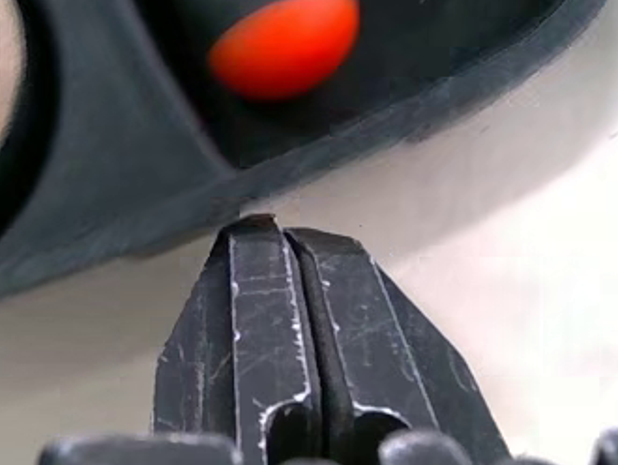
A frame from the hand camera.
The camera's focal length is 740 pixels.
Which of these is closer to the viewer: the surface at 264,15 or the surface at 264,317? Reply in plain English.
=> Comparing the surface at 264,15 and the surface at 264,317, the smaller distance from the camera belongs to the surface at 264,317.
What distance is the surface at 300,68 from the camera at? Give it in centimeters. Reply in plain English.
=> The photo places the surface at 300,68 at a depth of 10.7 centimetres.
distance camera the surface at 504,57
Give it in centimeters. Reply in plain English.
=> The range from the camera to the surface at 504,57 is 9.6 centimetres.
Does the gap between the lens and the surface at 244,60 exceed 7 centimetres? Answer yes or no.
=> yes
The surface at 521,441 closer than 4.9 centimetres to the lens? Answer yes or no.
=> no
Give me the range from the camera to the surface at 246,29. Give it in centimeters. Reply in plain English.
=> Looking through the camera, the surface at 246,29 is about 10.3 centimetres away.
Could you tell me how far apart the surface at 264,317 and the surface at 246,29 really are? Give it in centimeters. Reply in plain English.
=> The actual distance between the surface at 264,317 and the surface at 246,29 is close to 4.8 centimetres.
